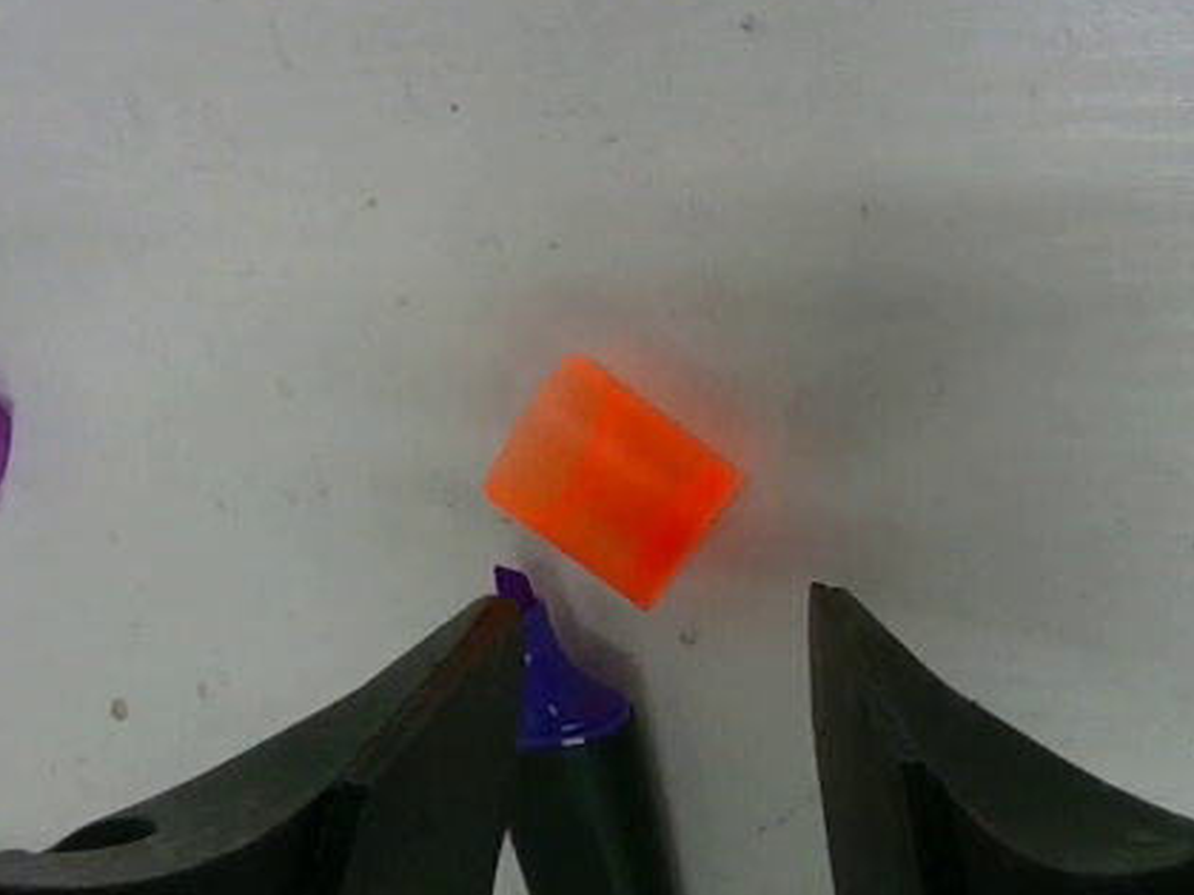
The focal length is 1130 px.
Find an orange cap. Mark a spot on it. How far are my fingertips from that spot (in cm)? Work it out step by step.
Where the fingertips would meet: pixel (663, 616), depth: about 14.9 cm
Orange cap: pixel (599, 474), depth: about 16.1 cm
Ahead = object depth - fingertip depth = 16.1 - 14.9 = 1.2 cm
Right of the fingertips: about -1.0 cm
Down from the fingertips: about -1.9 cm
Straight-line distance = sqrt(ahead^2 + right^2 + down^2) = sqrt(1.2^2 + (-1.0)^2 + (-1.9)^2) = 2.5 cm
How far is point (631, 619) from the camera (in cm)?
18.1
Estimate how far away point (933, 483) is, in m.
0.158
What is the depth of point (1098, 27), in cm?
13.3
